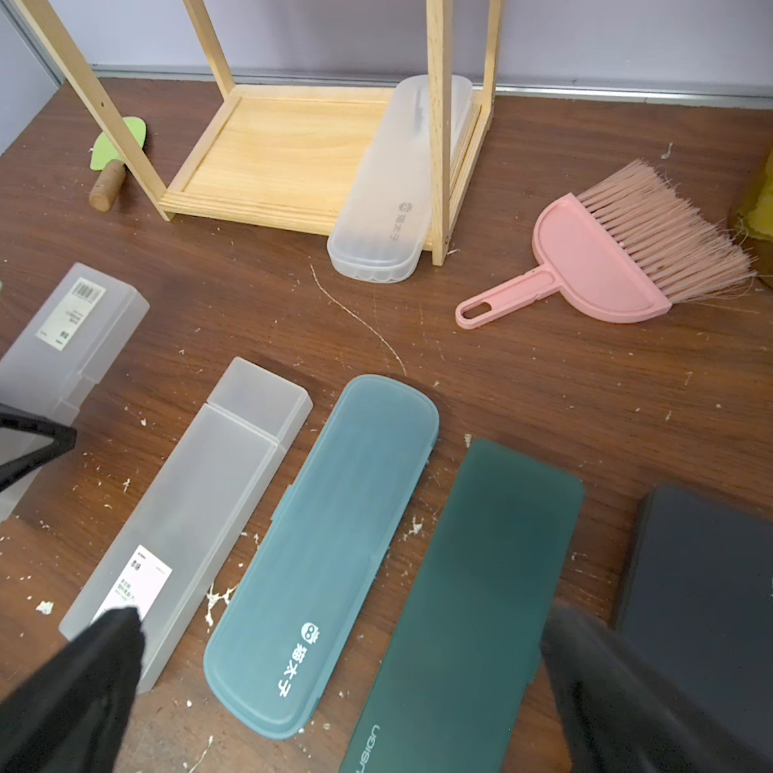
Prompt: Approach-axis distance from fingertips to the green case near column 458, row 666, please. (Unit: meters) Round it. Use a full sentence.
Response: For the fingertips to be even with the green case near column 458, row 666, the arm must advance 0.09 meters.

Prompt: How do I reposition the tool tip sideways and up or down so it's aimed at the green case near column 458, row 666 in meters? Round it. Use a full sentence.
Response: The lateral and vertical move bringing the gripper in line with the green case near column 458, row 666 is 0.07 meters right and 0.14 meters down.

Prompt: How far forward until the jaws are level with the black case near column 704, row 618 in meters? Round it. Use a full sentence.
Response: Projected onto the approach axis, the distance from the fingertips to the black case near column 704, row 618 comes to 0.09 meters.

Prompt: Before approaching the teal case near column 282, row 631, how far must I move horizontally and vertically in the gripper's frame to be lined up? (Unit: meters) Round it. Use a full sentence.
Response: Aligning the claw with the teal case near column 282, row 631 in the gripper frame takes 0.03 meters left and 0.16 meters down.

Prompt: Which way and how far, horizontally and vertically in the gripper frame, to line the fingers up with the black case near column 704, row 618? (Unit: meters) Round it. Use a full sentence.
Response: In the gripper's frame, pointing the fingers straight at the black case near column 704, row 618 calls for a shift of 0.19 meters right and 0.11 meters down.

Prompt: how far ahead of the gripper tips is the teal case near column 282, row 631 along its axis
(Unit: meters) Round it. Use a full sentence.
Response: To be level with the teal case near column 282, row 631, the gripper must still advance 0.11 meters.

